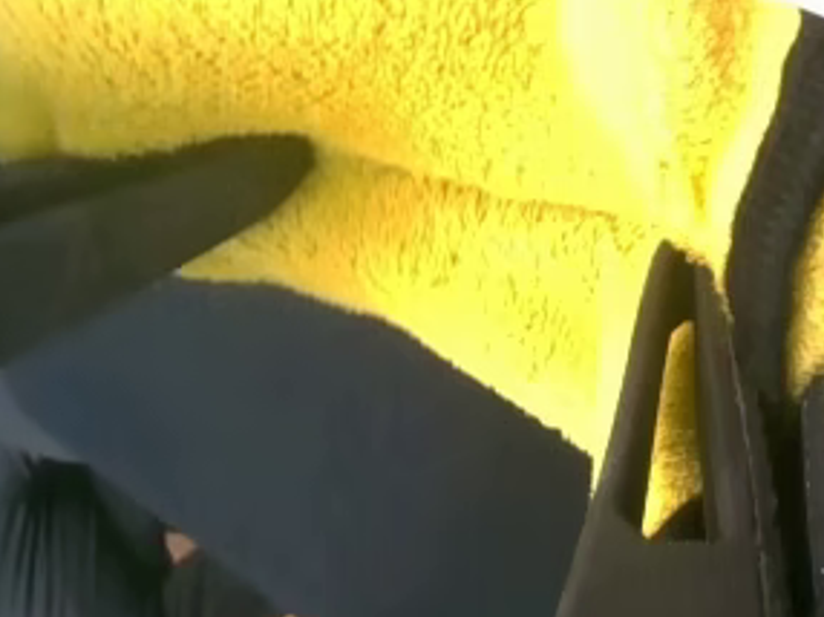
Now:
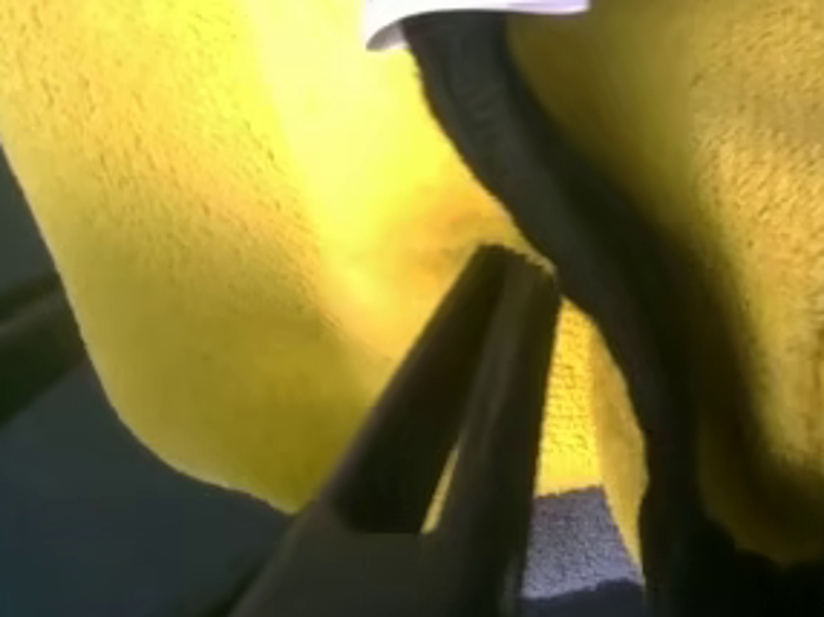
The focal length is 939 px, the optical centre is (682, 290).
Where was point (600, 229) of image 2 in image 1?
on the gripper
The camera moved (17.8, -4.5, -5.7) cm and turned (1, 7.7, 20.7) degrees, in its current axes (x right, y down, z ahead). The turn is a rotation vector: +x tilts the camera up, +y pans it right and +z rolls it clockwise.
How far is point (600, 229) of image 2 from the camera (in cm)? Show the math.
Match in image 1: it moves with the camera, so can't triangulate
Depth by eye ~ 9.7 cm
